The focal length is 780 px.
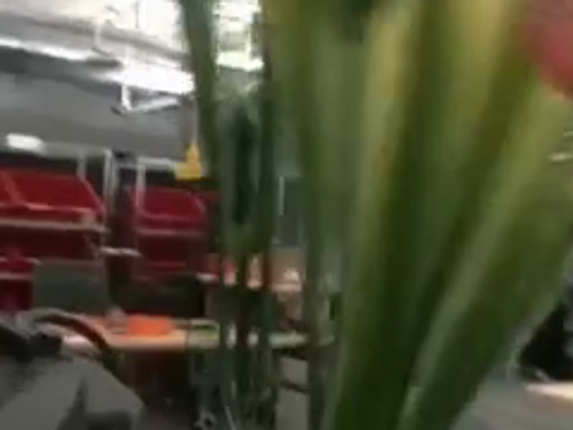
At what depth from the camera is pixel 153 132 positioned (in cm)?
496.5

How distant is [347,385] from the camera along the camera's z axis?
0.285 ft

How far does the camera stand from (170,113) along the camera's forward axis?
502.7 centimetres

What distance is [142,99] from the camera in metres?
4.96

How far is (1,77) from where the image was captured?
4493 mm
